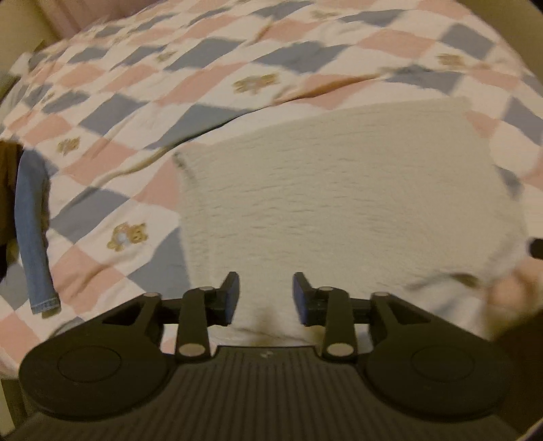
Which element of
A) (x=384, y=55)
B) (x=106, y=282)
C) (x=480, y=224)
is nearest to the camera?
(x=480, y=224)

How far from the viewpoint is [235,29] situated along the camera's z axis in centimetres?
51.4

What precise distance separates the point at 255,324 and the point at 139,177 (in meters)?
0.304

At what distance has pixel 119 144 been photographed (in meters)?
0.434

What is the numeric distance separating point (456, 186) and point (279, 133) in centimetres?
25.0

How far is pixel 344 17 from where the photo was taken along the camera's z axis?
478 millimetres

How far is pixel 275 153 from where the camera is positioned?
0.317 meters

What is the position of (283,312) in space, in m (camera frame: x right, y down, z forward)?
(0.019, 0.102, 0.248)

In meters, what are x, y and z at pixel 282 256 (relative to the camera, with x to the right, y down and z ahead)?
(0.018, 0.045, 0.268)

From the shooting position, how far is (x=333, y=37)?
451mm

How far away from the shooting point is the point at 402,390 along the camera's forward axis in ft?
0.136

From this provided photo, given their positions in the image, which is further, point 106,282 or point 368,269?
point 106,282

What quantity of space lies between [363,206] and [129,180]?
372 mm

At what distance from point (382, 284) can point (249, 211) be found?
171mm

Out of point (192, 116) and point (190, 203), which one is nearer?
point (190, 203)

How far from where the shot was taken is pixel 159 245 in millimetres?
326

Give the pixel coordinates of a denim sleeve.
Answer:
[34, 237]

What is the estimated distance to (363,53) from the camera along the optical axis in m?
0.417
